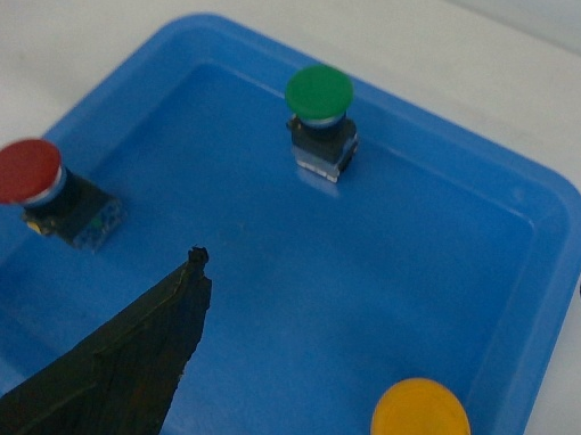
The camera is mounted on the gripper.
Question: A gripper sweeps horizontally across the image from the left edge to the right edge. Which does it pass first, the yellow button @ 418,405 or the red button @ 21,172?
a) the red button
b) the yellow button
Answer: a)

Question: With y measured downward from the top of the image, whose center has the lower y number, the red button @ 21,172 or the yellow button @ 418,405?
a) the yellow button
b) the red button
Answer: b)

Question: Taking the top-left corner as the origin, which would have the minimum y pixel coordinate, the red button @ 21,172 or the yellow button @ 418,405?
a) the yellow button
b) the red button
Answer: b)

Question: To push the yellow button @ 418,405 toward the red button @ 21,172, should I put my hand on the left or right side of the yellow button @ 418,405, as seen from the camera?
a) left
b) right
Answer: b)

